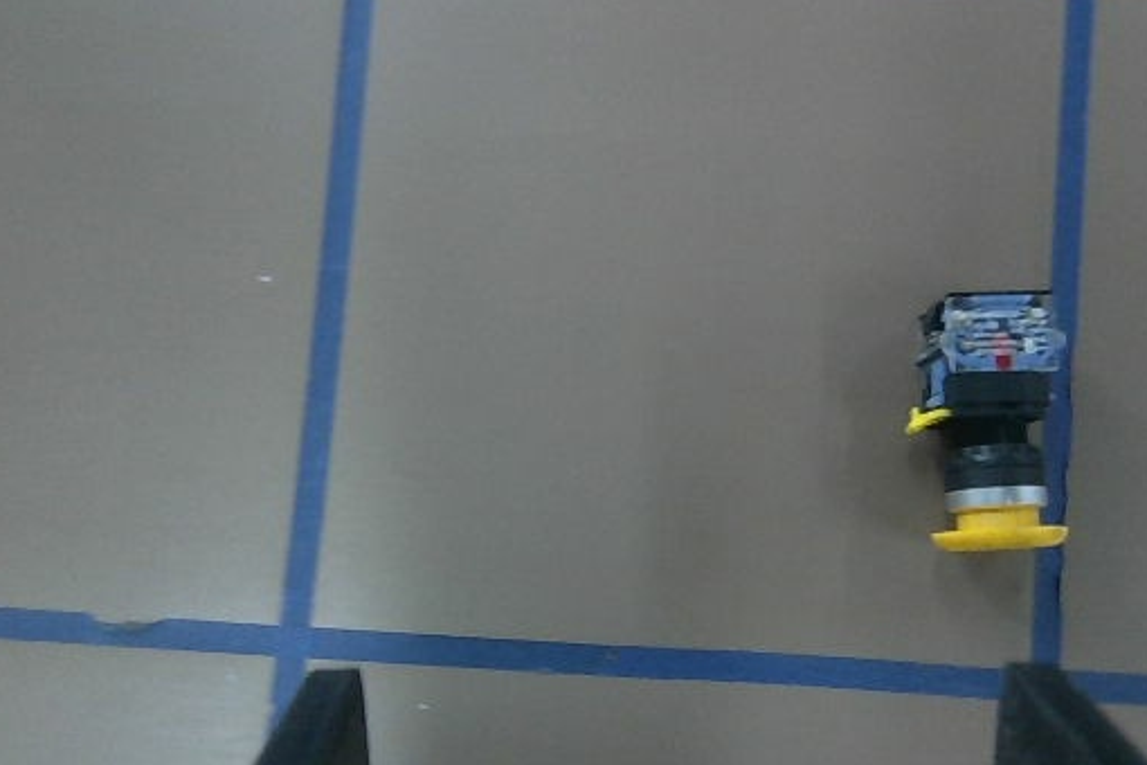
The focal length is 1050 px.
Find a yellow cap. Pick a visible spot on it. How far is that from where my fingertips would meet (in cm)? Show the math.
Where the fingertips would meet: pixel (678, 695), depth ≈ 15.9 cm
Yellow cap: pixel (981, 527), depth ≈ 31.4 cm
Ahead = object depth − fingertip depth = 31.4 − 15.9 = 15.5 cm
Right of the fingertips ≈ 10.2 cm
Down from the fingertips ≈ -1.2 cm
Straight-line distance = √(ahead² + right² + down²) = √(15.5² + 10.2² + (-1.2)²) = 18.6 cm
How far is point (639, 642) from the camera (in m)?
0.338
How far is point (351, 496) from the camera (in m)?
0.340
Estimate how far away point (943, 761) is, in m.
0.336
